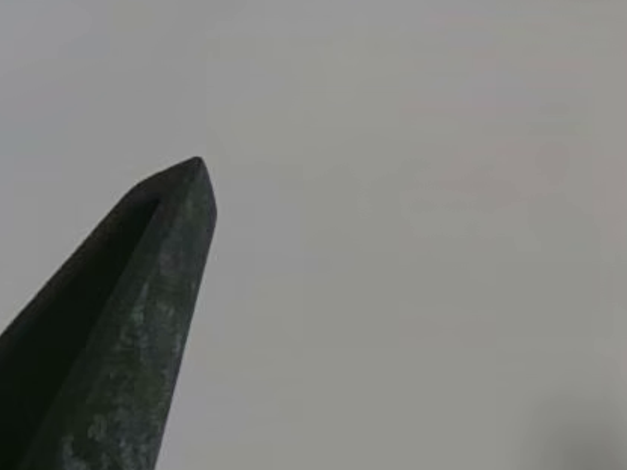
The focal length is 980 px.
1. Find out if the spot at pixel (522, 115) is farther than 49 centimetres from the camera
No.
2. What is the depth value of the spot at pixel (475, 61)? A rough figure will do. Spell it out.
Twenty-eight centimetres.
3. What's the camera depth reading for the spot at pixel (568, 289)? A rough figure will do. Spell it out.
Twenty-two centimetres.
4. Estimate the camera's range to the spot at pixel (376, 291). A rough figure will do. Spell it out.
Twenty-three centimetres.
